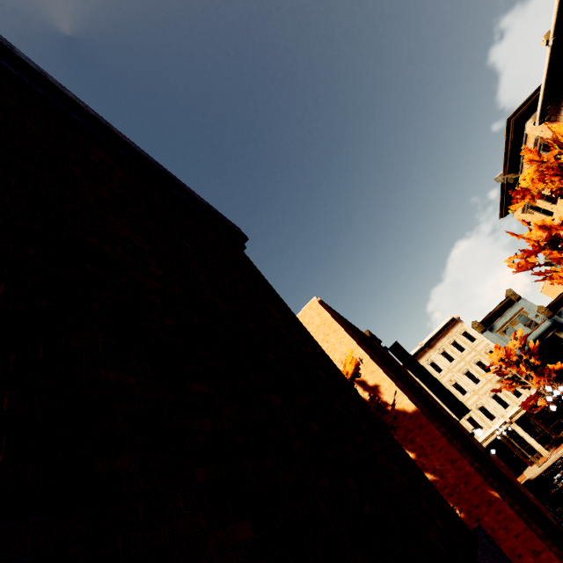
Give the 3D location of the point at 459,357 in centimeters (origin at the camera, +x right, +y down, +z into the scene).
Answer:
(1982, 847, 3133)

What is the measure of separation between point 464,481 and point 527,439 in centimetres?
2643

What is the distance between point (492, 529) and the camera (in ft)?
24.9

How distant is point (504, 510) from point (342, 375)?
778 centimetres

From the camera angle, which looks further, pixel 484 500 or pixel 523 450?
pixel 523 450

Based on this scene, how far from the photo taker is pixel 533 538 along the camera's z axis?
281 inches

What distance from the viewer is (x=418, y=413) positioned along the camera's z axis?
31.2 feet

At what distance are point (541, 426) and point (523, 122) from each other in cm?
2618

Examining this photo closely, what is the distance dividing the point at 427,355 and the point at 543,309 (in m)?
11.9

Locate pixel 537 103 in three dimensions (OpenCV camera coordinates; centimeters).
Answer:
(1674, -1167, 1844)

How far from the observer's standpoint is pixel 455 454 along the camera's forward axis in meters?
8.59

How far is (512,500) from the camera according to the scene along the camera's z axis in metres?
7.78

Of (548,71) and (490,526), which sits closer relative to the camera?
(490,526)

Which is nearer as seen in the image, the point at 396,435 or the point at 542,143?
the point at 396,435

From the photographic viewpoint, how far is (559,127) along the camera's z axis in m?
12.4

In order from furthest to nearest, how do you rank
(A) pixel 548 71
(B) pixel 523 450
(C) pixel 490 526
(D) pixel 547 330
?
(D) pixel 547 330 → (B) pixel 523 450 → (A) pixel 548 71 → (C) pixel 490 526

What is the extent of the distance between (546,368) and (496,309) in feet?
24.0

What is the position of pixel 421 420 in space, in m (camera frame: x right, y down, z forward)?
(4.67, 4.64, 9.37)

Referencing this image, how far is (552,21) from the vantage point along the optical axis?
43.3ft

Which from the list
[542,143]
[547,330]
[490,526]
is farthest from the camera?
[547,330]

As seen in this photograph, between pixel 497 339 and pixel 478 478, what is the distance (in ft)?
90.4

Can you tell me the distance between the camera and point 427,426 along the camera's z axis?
363 inches

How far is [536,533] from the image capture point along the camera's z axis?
7.29m
